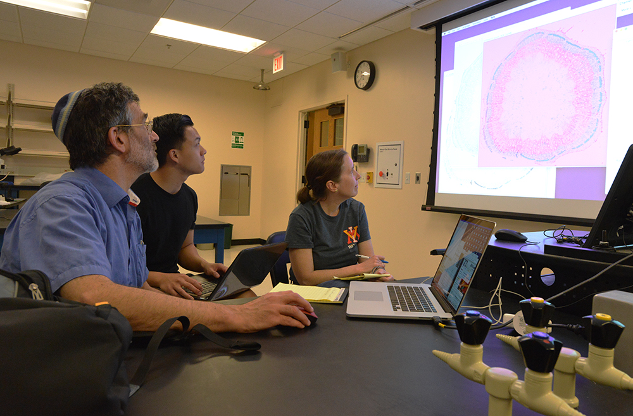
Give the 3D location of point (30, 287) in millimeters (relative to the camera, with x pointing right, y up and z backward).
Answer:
(-461, -128, -637)

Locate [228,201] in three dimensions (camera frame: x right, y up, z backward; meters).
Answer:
(-1.41, 0.11, -6.37)

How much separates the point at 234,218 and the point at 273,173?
1007mm

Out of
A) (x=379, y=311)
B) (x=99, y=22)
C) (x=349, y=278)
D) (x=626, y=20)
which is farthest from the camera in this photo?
(x=99, y=22)

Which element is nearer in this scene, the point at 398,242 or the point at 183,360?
the point at 183,360

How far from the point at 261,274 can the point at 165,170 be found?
3.08 feet

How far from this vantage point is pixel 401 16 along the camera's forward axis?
11.8 feet

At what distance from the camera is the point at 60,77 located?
512 cm

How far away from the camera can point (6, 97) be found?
486 cm

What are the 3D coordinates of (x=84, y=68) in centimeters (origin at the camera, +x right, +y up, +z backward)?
(-307, 185, -523)

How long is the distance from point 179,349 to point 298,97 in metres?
5.12

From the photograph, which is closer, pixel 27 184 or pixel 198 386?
pixel 198 386

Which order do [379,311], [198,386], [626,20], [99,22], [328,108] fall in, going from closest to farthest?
1. [198,386]
2. [379,311]
3. [626,20]
4. [99,22]
5. [328,108]

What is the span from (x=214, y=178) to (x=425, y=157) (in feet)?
11.9

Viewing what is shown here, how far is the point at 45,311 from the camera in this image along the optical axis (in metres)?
0.53

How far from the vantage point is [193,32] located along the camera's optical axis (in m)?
4.49

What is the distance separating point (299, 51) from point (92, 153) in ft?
13.1

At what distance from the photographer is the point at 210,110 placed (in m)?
6.07

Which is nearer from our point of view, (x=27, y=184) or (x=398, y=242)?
(x=398, y=242)

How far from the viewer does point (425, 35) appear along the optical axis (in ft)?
11.9

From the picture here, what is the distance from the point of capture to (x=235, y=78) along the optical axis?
621 cm

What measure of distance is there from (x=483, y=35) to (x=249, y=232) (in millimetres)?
4621

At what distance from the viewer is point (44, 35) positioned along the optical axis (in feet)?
14.9
